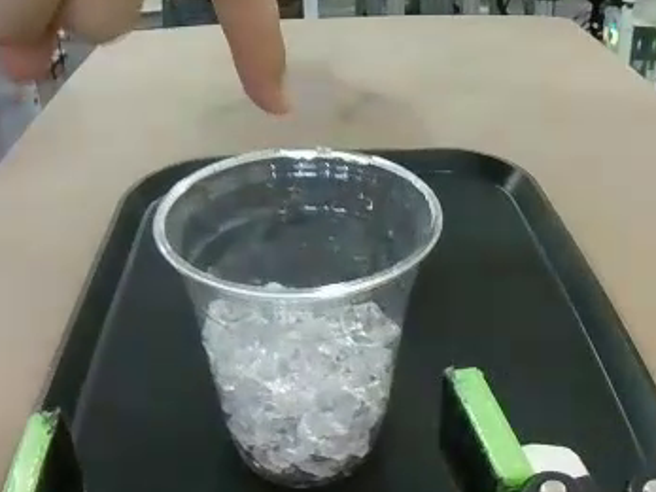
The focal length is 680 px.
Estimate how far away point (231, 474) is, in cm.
26.2
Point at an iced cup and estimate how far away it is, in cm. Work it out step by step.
Position in the image: (299, 246)
Edge pixels: (270, 152), (377, 429)
Size in the image = sqrt((377 - 270)^2 + (429 - 152)^2) = 297 px
True size ≈ 11.3 cm
Depth = focal length * true size / size in the image = 680 * 11.3 / 297 = 25.9 cm
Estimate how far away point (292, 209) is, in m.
0.257
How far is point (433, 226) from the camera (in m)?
0.206
